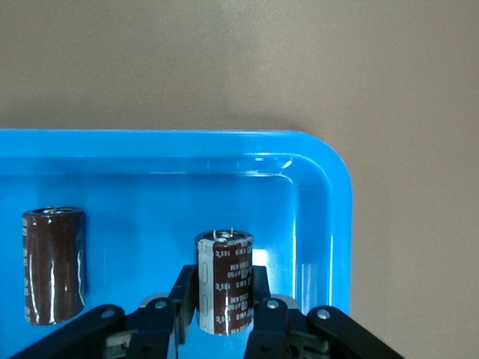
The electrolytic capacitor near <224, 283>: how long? 5.0cm
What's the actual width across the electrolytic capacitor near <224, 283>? 2.6cm
